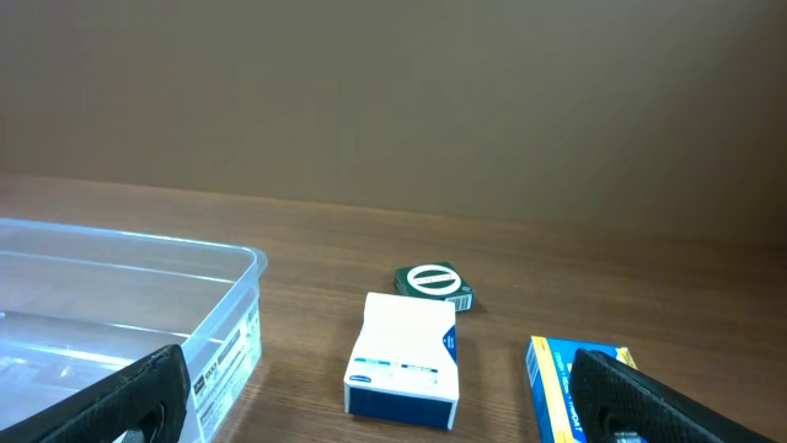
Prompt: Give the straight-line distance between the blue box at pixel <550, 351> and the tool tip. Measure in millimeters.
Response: 278 millimetres

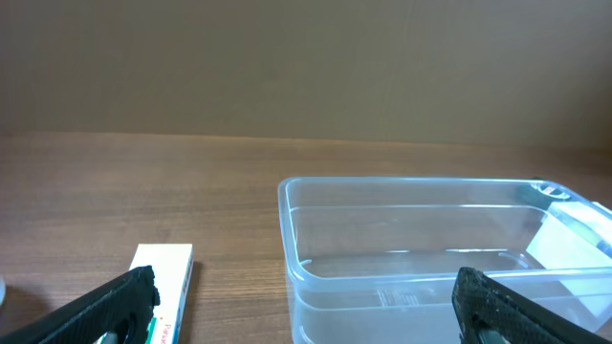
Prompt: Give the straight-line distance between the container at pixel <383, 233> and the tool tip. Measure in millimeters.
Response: 266 millimetres

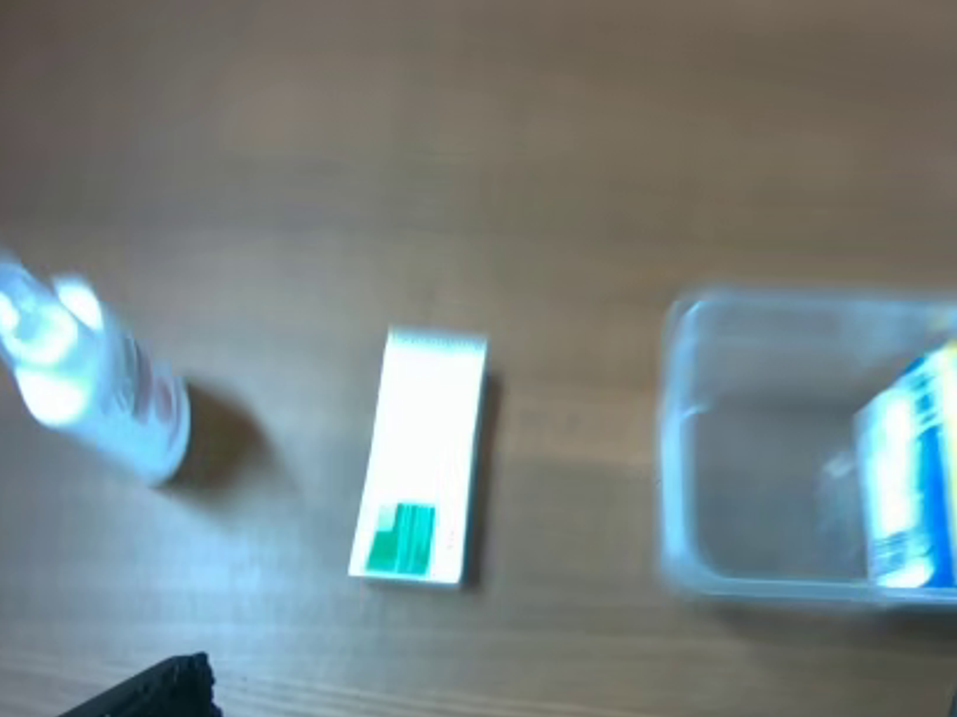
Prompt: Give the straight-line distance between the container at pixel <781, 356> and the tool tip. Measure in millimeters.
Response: 309 millimetres

